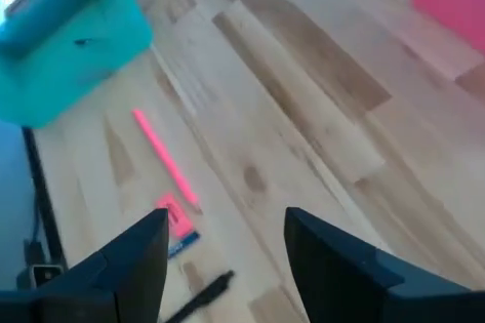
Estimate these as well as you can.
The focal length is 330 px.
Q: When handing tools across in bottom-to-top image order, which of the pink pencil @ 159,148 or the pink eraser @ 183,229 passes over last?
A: the pink pencil
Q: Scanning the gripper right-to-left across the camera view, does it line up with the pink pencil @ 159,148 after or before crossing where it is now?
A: after
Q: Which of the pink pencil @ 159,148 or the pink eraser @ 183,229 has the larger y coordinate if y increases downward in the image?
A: the pink eraser
